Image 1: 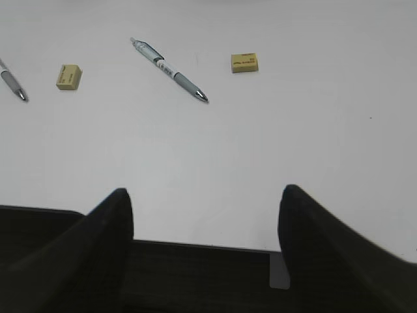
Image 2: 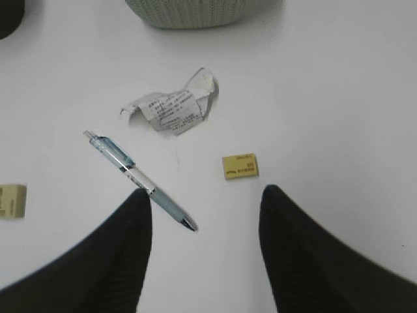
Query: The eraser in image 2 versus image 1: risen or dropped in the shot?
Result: dropped
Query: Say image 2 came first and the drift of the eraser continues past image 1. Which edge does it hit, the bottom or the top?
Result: the top
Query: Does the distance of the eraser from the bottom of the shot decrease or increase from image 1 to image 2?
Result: decrease
